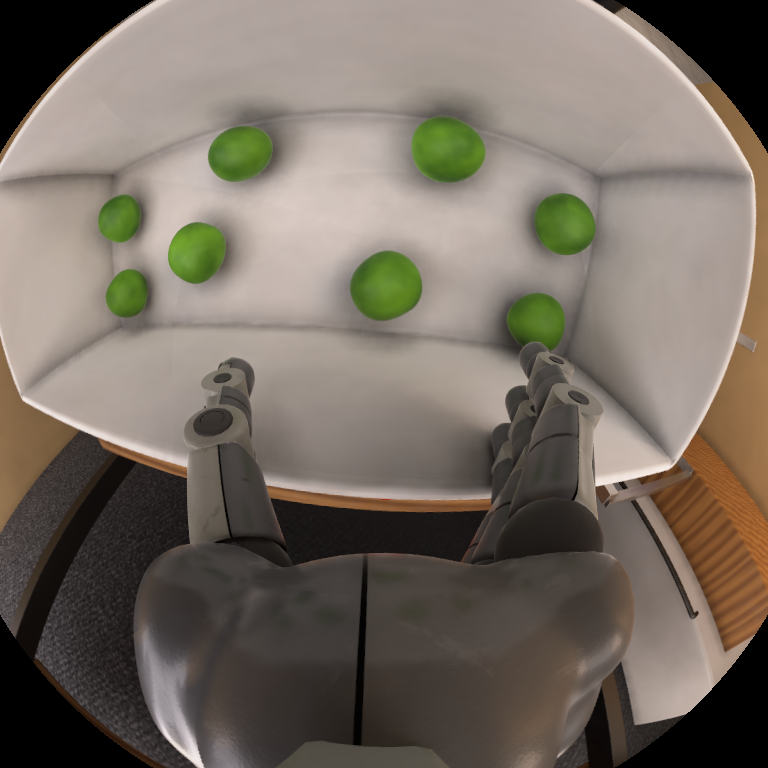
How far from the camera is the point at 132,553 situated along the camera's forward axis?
59.5cm

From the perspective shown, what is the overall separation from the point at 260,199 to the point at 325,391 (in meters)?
0.285

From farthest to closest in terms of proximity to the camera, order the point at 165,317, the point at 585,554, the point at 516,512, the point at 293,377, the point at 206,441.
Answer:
the point at 165,317 > the point at 293,377 > the point at 206,441 > the point at 516,512 > the point at 585,554

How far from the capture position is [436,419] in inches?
8.08

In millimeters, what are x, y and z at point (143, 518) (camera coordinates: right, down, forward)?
(-1070, 598, 753)

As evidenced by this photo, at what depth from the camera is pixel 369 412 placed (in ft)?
0.675

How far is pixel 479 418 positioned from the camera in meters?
0.211

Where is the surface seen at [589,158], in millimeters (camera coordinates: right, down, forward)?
(274, -301, 192)

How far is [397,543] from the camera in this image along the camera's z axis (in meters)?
0.923

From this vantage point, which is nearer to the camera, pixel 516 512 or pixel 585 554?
pixel 585 554

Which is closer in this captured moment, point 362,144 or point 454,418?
point 454,418

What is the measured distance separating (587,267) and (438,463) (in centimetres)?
39.5

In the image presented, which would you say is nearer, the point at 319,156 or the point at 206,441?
the point at 206,441

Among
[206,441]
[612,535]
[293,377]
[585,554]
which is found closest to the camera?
[585,554]

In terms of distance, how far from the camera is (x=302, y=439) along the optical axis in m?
0.171

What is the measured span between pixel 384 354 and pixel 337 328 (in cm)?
10.2

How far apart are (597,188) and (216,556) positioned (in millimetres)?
533

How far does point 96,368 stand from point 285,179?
359mm

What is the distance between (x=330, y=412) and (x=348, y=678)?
0.191 meters

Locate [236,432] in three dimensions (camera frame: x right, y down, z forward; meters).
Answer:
(-0.056, 0.018, 0.091)

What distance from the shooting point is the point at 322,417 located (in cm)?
19.4

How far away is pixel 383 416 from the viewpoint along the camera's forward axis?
7.99 inches

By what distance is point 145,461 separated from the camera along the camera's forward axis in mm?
566
